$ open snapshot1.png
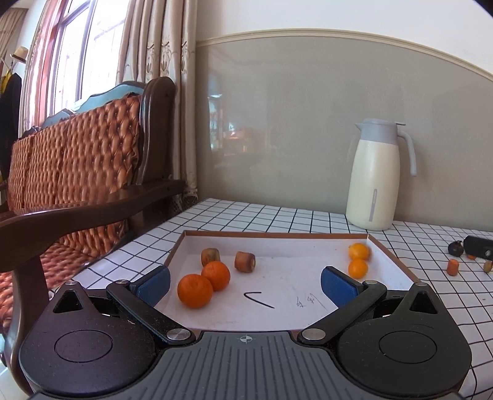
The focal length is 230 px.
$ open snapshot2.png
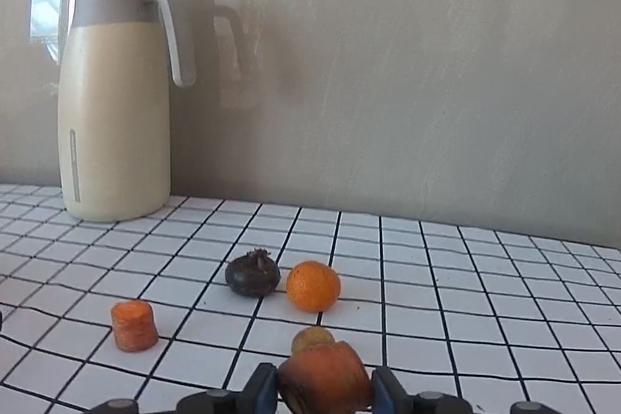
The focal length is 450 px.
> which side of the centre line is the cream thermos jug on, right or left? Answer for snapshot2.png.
Left.
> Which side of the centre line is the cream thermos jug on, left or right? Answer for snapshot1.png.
Right.
